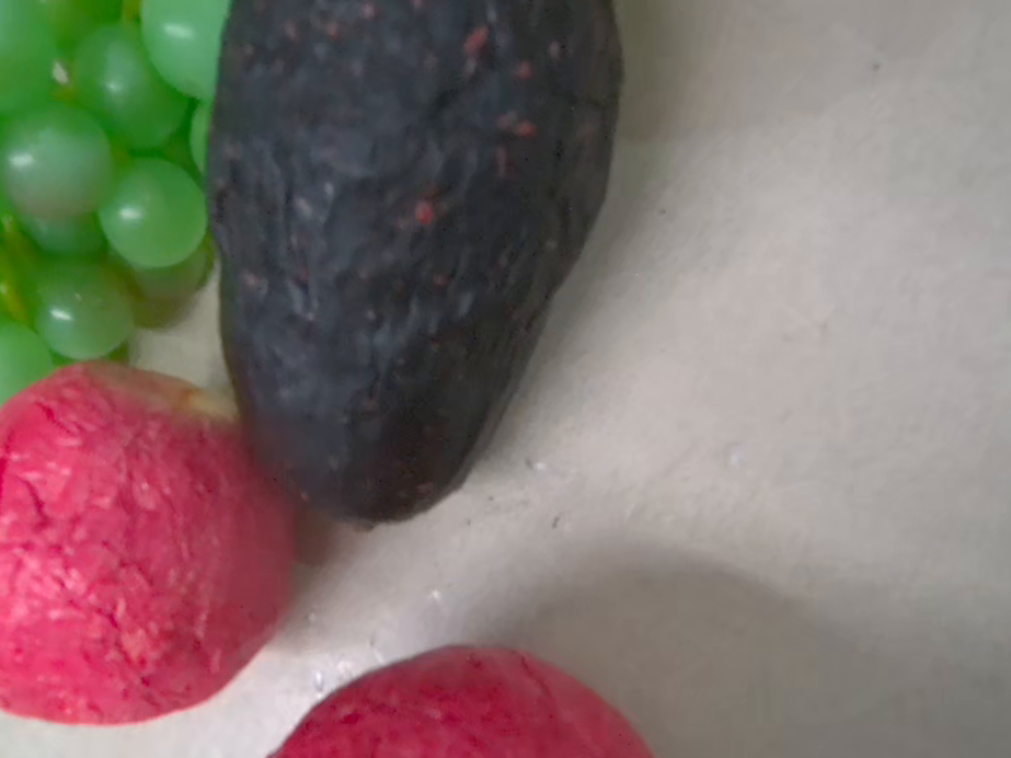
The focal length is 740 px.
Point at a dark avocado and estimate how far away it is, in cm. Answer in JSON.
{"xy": [420, 61], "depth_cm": 8.1}
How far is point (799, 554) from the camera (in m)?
0.112
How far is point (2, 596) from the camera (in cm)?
9.7
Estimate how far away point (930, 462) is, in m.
0.107
